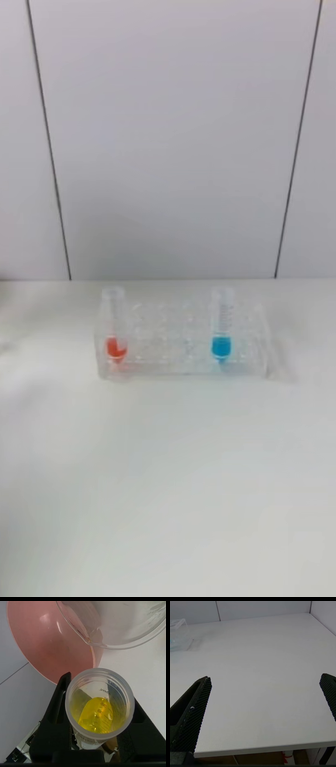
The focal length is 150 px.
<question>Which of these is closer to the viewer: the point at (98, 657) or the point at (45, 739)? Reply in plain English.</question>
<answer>Should be the point at (45, 739).</answer>
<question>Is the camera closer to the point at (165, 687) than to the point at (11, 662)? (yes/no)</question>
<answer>yes</answer>
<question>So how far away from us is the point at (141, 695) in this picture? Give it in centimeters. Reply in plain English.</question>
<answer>I'd say 27.4 cm.</answer>
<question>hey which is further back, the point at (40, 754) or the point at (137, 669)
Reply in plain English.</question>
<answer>The point at (137, 669) lies farther out.</answer>
